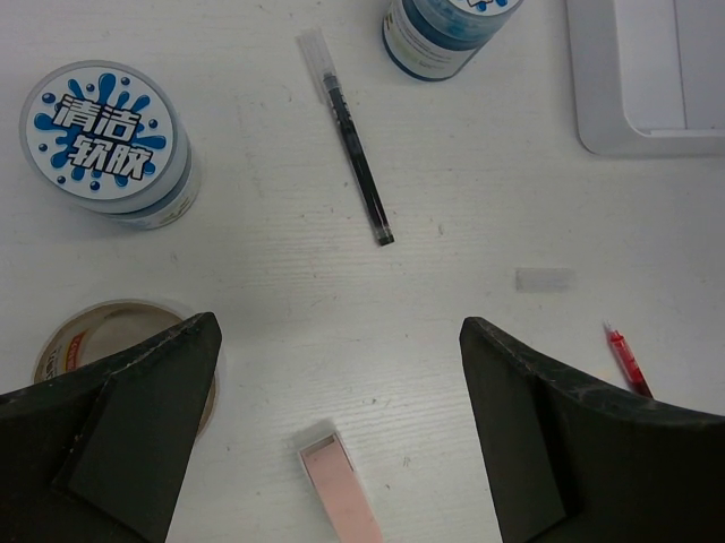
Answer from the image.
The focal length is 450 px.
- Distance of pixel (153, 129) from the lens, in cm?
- Around 19.3 cm.
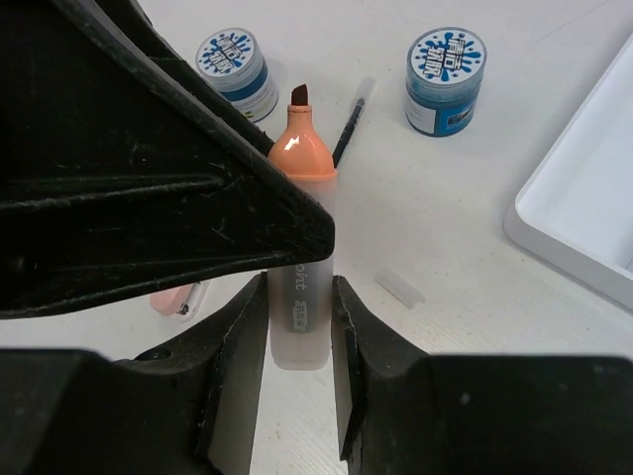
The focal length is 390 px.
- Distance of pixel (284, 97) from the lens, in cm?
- Around 43.0 cm.
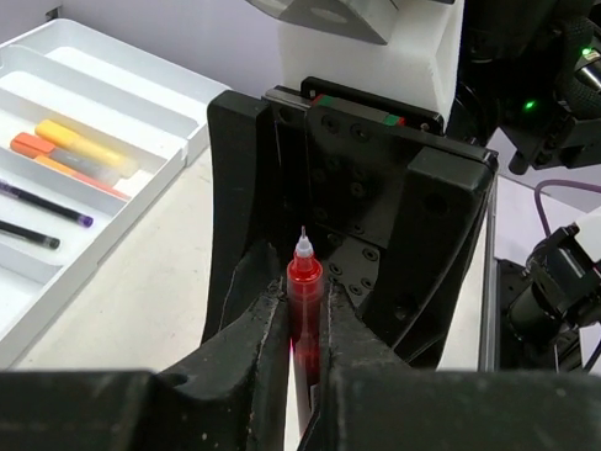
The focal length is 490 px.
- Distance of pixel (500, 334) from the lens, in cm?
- Around 52.6 cm.
